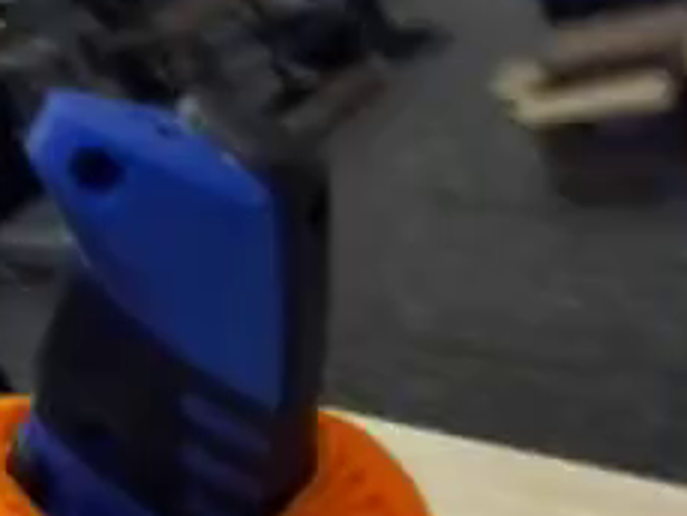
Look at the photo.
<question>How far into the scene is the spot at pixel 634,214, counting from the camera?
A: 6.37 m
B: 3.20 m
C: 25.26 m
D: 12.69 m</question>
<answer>B</answer>
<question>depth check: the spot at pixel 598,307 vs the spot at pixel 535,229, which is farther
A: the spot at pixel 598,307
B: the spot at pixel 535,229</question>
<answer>B</answer>
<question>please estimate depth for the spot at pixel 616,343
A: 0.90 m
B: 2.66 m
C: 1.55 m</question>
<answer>B</answer>
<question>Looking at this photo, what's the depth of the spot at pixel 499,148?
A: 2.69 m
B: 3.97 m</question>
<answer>B</answer>
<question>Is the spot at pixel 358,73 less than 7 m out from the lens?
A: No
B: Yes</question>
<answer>B</answer>
